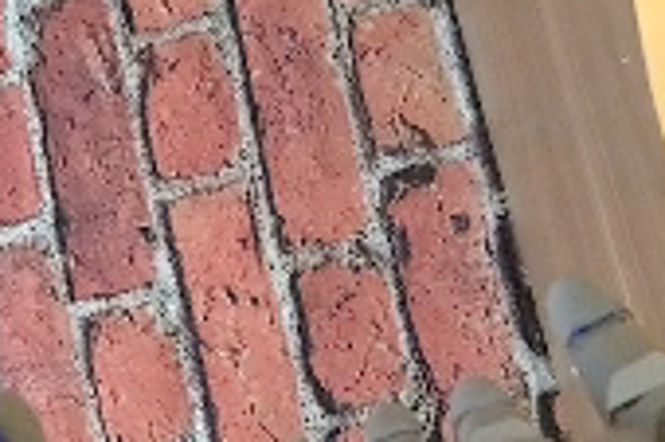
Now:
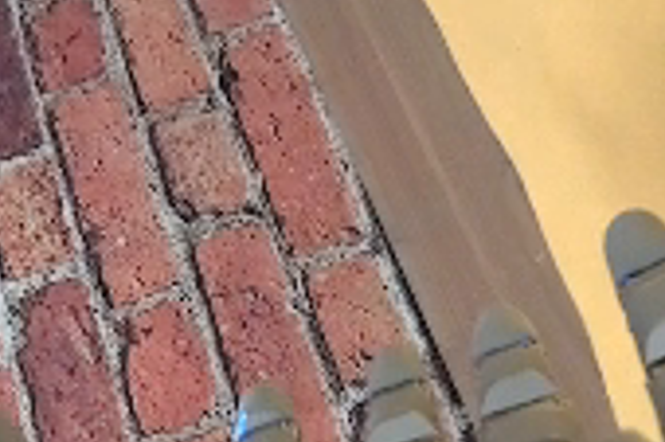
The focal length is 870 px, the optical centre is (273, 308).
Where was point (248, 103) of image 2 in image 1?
out of view
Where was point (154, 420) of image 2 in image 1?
[171, 164]
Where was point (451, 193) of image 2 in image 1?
out of view
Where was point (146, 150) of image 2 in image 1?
out of view
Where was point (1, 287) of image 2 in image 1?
out of view
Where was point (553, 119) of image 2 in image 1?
out of view
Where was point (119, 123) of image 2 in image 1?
out of view
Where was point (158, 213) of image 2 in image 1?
out of view
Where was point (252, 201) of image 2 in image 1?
out of view
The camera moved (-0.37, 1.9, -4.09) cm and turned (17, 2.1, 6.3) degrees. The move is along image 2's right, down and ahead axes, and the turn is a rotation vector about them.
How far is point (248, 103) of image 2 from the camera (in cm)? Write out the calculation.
In image 1: out of view, so can't triangulate
Depth by eye ≈ 67.7 cm
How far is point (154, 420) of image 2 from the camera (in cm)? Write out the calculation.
In image 1: (171, 164)
Lens distortion: small, but non-square pixels can throw off triangulation
Depth by eye ≈ 59.9 cm
